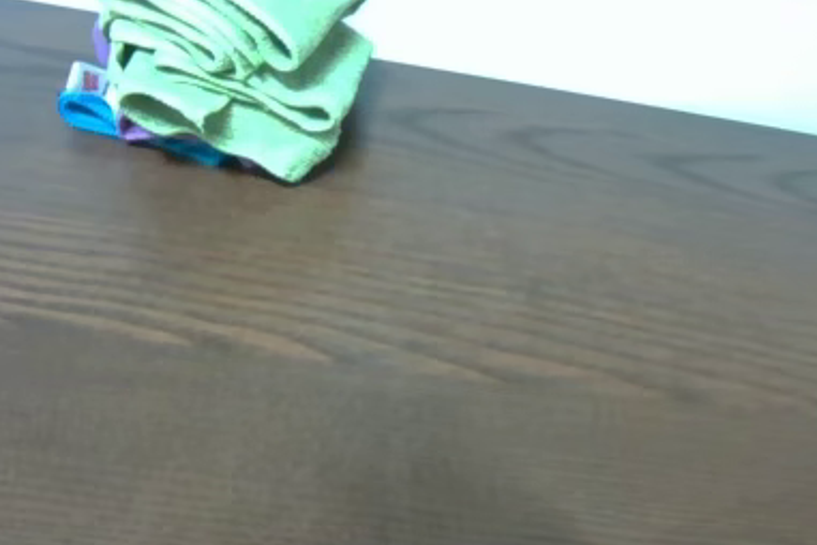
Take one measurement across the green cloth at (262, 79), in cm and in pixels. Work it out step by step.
Physical size ≈ 13.8 cm
Edges: (112, 79), (359, 79)
Size in pixels = 359 - 112 = 247 px
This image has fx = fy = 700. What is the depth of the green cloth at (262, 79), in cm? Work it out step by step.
Depth = focal length × physical size / size in pixels = 700 × 13.8 / 247 = 39.1 cm
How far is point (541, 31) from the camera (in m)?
0.568
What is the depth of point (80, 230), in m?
0.351
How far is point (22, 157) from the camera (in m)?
0.385
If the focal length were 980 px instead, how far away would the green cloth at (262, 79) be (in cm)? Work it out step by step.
Depth = focal length × physical size / size in pixels = 980 × 13.8 / 247 = 54.8 cm
